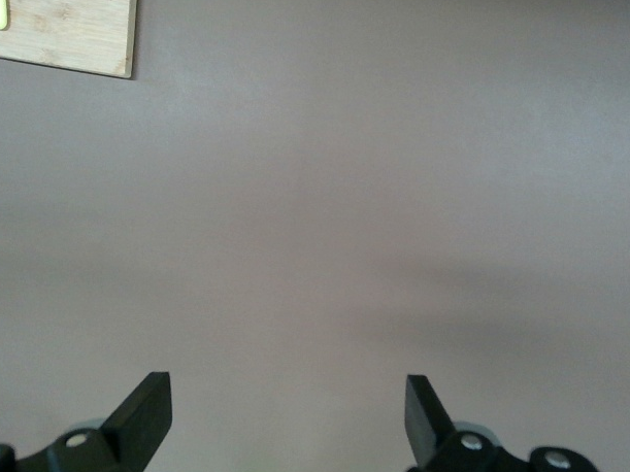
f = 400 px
Question: dist the surface at (62, 196) to the surface at (440, 378)? Answer in cm. Use a full sentence.
Answer: Measured in 3D, the distance from the surface at (62, 196) to the surface at (440, 378) is 61.1 centimeters.

Question: Which of these is closer to the viewer: the surface at (440, 378) or the surface at (577, 83)? Use a full sentence.
Answer: Checking the surface at (440, 378) against the surface at (577, 83), the one with less depth is the surface at (577, 83).

Question: What's the depth of the surface at (59, 144) in this frame? Answer in cm. Use a full sentence.
Answer: The camera sees the surface at (59, 144) at a depth of 54.9 centimeters.

Question: Is the surface at (546, 214) less than 83 centimeters out from the lens? Reply YES or NO.
Answer: YES

Question: Is the surface at (62, 196) nearer than 40 centimeters to the camera or not? Reply YES or NO.
Answer: NO

Question: does the surface at (389, 370) sit further than 29 centimeters away from the lens
Reply YES or NO.
Answer: YES

